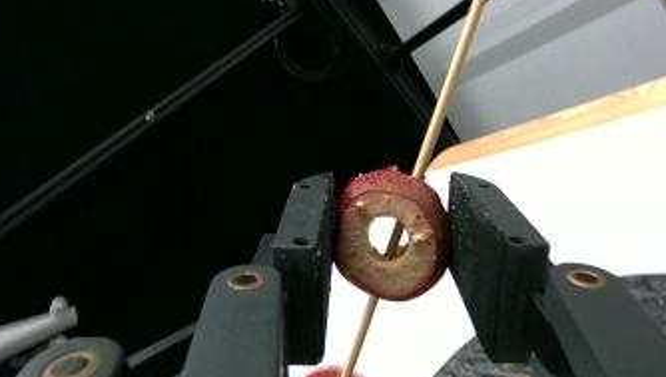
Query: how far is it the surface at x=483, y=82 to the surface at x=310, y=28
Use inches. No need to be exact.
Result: 27
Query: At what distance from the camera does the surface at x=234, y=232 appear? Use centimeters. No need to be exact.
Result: 133
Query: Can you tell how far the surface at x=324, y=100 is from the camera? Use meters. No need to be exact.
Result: 1.55
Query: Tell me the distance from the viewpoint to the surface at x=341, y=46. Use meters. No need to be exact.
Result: 1.56
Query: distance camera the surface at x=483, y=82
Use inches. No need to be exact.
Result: 65
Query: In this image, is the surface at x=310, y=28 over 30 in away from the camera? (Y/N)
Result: Y
